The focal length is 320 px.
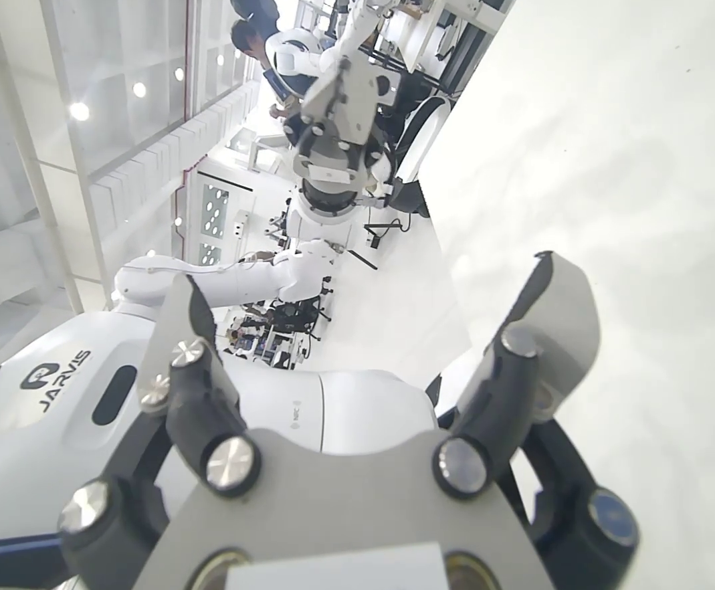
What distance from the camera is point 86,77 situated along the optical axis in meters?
3.17

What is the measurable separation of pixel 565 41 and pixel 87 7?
4974 millimetres

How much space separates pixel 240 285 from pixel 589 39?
0.63m

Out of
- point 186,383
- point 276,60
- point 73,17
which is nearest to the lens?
point 186,383

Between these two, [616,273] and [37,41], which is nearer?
[616,273]

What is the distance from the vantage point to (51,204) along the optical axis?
337.8 cm

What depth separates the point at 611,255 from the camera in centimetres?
22.3

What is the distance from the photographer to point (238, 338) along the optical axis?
169.74 inches

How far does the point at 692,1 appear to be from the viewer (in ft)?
0.64

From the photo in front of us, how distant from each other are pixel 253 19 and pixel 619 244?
6.248 feet

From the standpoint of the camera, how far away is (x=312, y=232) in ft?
1.22

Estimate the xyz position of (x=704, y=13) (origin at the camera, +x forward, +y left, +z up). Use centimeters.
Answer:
(18.8, -24.7, 20.0)

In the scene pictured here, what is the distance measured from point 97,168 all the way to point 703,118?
17.896ft

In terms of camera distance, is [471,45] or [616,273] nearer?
[616,273]

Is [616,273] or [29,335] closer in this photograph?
[616,273]

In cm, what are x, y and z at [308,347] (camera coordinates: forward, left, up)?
(466.0, 70.1, -74.5)

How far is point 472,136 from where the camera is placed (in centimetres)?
44.5

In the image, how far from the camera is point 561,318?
7.9 cm

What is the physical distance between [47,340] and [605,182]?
642 mm

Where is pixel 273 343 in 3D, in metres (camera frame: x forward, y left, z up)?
(4.444, 1.174, -0.658)

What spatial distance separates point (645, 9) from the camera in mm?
228

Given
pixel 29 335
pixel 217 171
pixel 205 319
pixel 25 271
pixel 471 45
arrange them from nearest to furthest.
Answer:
pixel 205 319 < pixel 471 45 < pixel 25 271 < pixel 29 335 < pixel 217 171

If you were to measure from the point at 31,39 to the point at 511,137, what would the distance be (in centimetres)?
418.1
